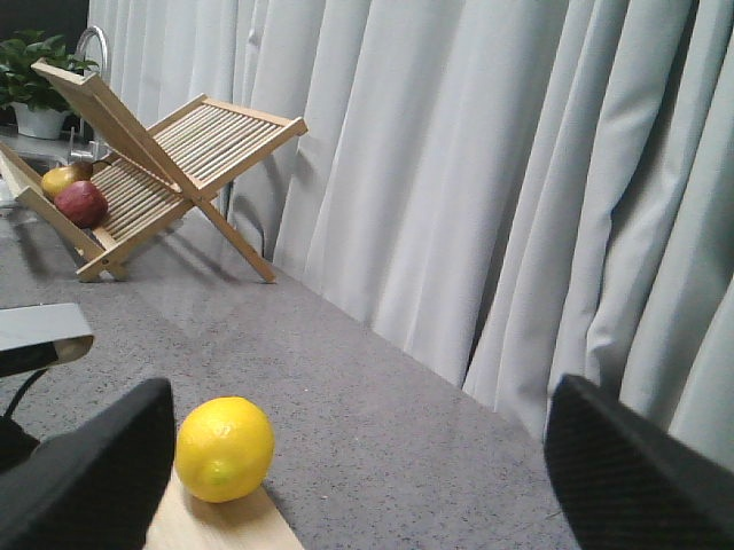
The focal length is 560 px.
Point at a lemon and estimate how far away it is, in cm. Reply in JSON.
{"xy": [225, 441], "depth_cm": 35.2}
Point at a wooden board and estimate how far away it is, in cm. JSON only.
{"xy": [243, 524], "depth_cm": 36.5}
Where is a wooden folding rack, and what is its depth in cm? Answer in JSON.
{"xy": [172, 166], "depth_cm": 77.3}
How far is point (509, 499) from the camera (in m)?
0.491
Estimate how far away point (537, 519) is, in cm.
47.0
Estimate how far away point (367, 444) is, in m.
0.525
